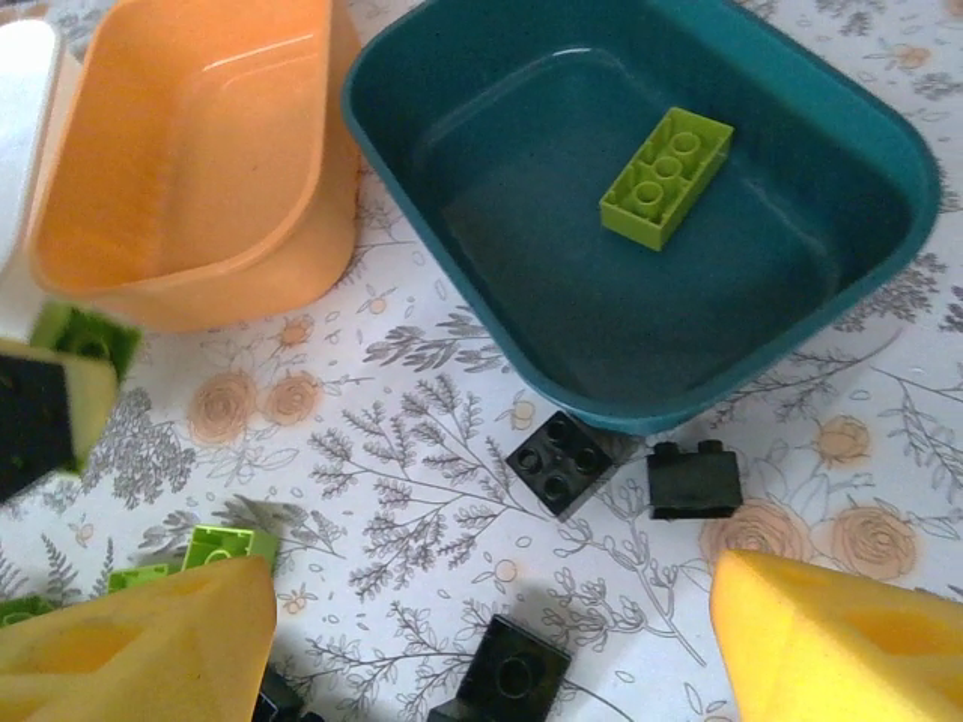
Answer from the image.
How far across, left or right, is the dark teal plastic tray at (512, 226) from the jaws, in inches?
0.6in to the right
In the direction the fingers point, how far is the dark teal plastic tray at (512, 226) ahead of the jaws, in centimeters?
23.5cm
